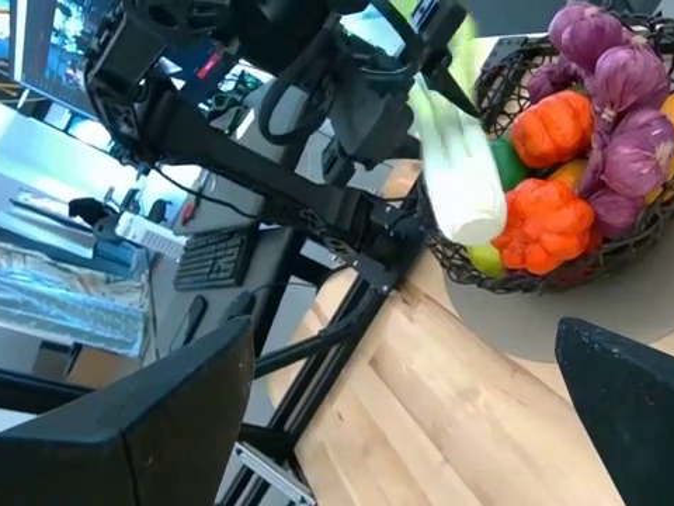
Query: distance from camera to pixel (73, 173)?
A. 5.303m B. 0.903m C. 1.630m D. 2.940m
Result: A
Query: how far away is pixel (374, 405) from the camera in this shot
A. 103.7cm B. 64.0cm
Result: B
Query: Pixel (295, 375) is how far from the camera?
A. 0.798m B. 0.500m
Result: A
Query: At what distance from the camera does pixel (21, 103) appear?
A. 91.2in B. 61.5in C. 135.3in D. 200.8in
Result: D
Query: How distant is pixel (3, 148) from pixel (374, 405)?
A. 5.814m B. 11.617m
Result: A
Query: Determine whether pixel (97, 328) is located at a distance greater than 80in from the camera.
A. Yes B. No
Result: A
